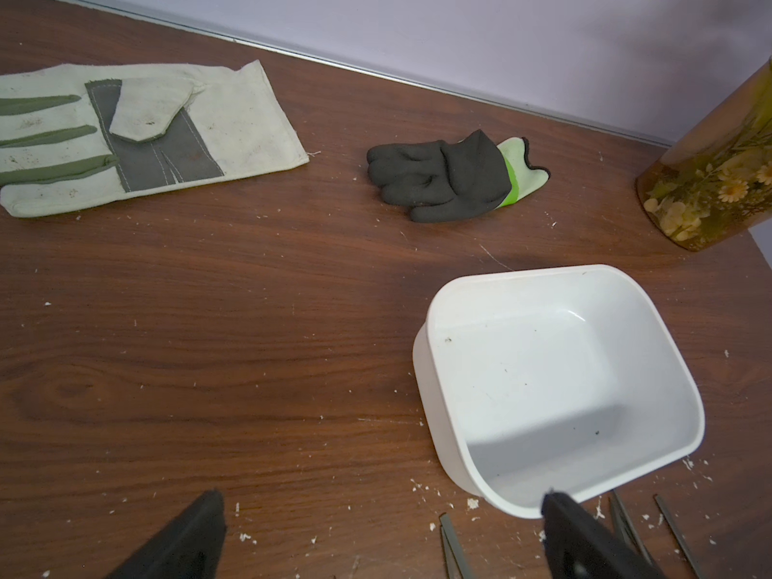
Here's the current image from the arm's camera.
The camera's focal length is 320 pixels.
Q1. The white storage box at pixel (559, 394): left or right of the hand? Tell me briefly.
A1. Right, judging by the image.

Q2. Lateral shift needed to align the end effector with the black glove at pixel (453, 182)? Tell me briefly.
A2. Approximately 3.4 inches right.

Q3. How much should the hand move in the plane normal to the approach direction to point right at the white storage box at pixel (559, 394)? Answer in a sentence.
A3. Go 7.0 inches right and 4.8 inches down.

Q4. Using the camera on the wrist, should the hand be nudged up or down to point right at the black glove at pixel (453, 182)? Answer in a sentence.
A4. Shift up.

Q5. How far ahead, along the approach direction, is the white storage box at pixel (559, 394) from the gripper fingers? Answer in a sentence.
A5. It's 7.4 inches.

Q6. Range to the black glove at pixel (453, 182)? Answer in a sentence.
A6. The depth is 14.5 inches.

